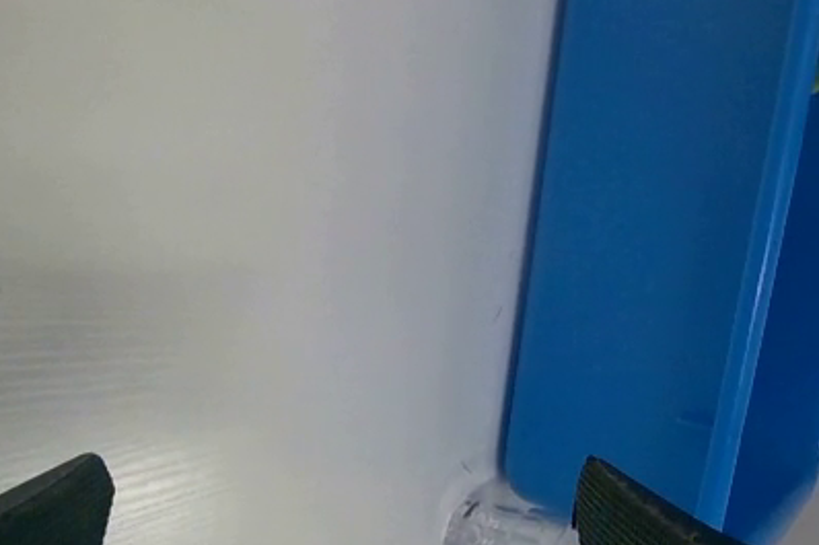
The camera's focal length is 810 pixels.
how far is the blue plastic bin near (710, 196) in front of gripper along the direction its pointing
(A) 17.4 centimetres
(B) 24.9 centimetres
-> B
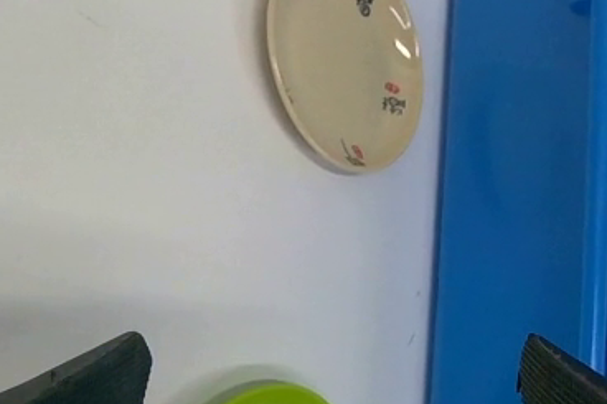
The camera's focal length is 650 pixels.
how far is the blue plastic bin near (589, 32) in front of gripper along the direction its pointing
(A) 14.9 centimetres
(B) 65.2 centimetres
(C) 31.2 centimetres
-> C
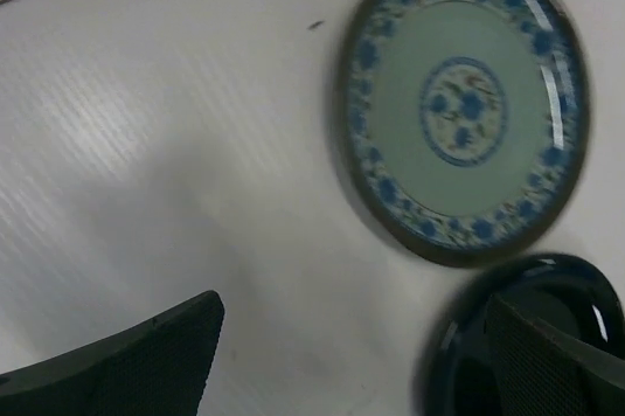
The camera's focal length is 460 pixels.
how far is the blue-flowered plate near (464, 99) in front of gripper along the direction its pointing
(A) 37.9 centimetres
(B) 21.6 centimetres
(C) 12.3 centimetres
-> C
